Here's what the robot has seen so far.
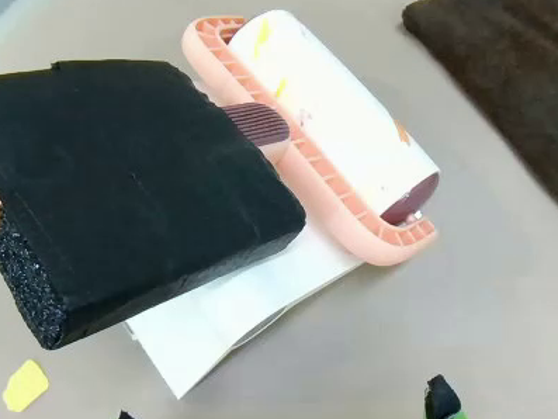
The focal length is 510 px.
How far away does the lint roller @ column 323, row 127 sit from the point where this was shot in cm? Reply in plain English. Around 20.2 cm.
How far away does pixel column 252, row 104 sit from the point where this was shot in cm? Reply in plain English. Maybe 19.3 cm.
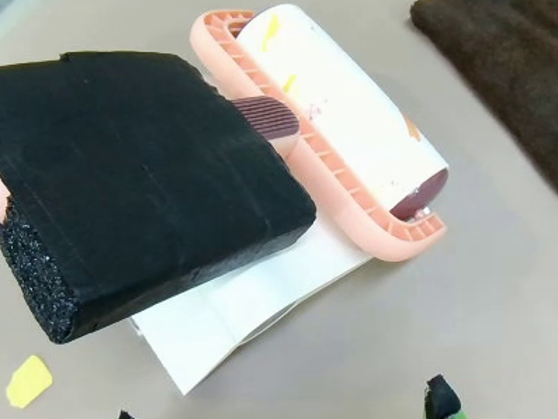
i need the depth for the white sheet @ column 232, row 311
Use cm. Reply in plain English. The depth is 15.7 cm.
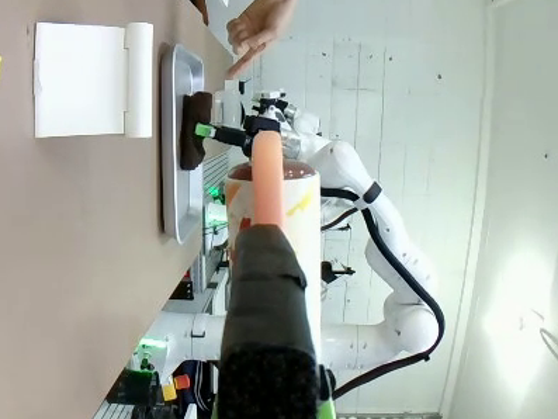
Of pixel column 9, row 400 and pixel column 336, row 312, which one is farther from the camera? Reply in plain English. The more distant is pixel column 336, row 312.
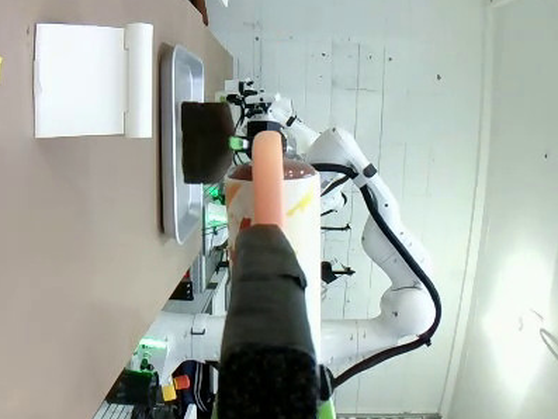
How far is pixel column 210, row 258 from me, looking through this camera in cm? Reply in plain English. Somewhere near 245.0 cm.
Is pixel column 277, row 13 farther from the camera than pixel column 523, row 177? Yes.
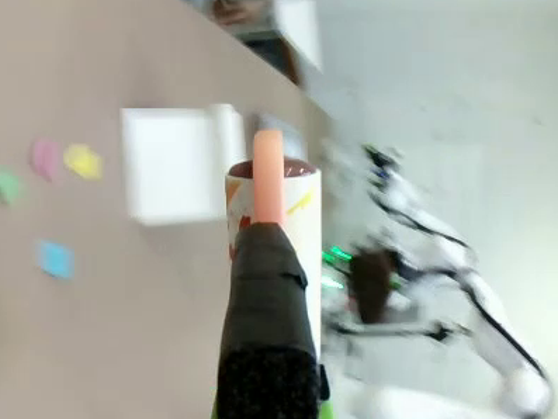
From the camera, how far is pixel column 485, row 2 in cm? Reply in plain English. Looks like 344.6 cm.
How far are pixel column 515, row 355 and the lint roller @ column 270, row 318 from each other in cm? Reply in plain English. It comes to 113.4 cm.
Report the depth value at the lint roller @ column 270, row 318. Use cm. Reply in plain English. Looks like 10.5 cm.
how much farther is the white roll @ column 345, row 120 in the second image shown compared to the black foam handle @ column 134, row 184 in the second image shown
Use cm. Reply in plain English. It's 7.9 cm farther away.
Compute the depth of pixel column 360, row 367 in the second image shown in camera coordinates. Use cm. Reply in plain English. 23.1 cm, roughly.
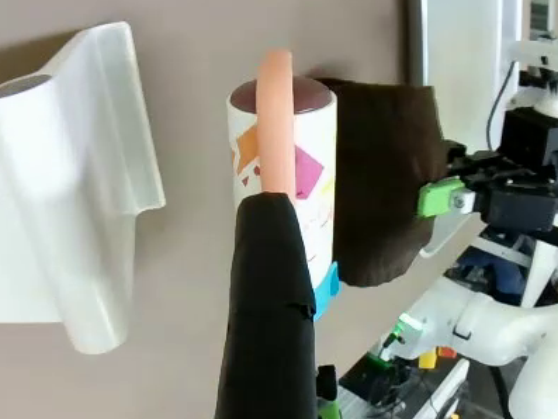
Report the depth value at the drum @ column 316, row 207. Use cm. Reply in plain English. The depth is 18.6 cm.
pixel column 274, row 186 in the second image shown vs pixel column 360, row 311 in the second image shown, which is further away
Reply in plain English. Pixel column 360, row 311 in the second image shown is deeper.
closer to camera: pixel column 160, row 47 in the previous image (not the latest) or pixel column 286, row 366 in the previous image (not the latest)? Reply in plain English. Pixel column 286, row 366 in the previous image (not the latest), I think.
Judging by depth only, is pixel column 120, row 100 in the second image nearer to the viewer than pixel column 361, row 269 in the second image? Yes.
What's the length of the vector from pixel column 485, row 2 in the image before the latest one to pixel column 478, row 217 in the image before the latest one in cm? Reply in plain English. Approximately 164.3 cm.
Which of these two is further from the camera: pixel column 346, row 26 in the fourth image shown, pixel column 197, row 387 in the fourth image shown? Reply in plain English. It would be pixel column 346, row 26 in the fourth image shown.
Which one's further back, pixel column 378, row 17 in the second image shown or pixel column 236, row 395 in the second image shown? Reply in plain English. That's pixel column 378, row 17 in the second image shown.
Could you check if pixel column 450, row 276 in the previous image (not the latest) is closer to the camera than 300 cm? Yes.
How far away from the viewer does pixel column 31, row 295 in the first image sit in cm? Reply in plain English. Close to 10.2 cm.
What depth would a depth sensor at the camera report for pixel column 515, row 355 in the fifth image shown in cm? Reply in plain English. 105.1 cm or so.
